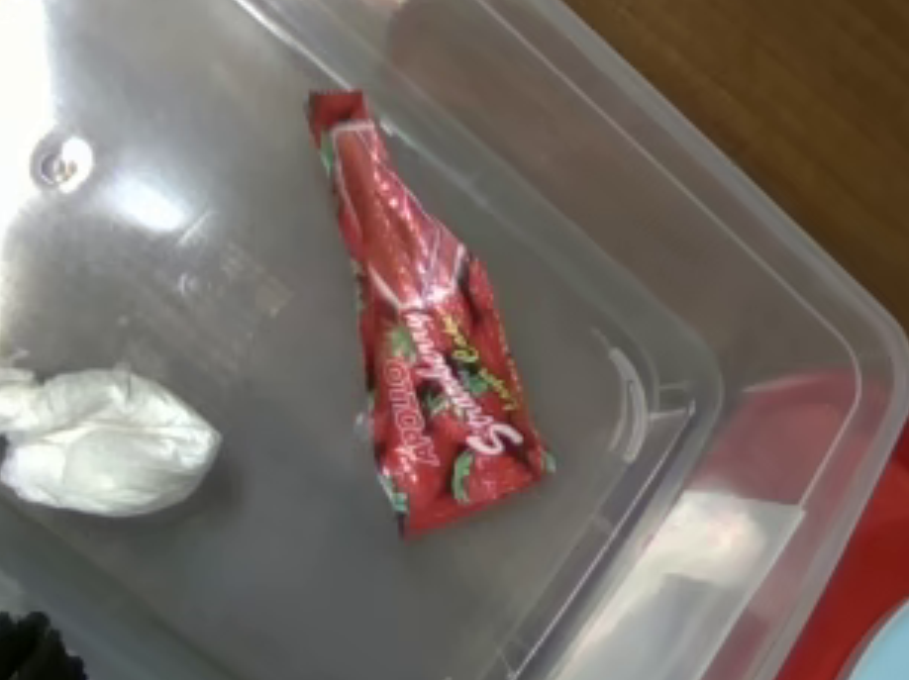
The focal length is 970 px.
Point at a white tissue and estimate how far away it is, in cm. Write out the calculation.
Location: (108, 440)
Endpoints: (43, 502), (51, 378)
Apparent span = sqrt((51 - 43)^2 + (502 - 378)^2) = 124 px
Real span: about 3.2 cm
Distance = focal length * real span / apparent span = 970 * 3.2 / 124 = 25.0 cm
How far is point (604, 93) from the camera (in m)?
0.24
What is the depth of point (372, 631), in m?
0.29
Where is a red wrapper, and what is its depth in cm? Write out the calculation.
Location: (453, 426)
Endpoints: (331, 93), (480, 509)
Apparent span = sqrt((480 - 331)^2 + (509 - 93)^2) = 442 px
Real span: about 13.5 cm
Distance = focal length * real span / apparent span = 970 * 13.5 / 442 = 29.6 cm
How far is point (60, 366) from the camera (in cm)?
27.5
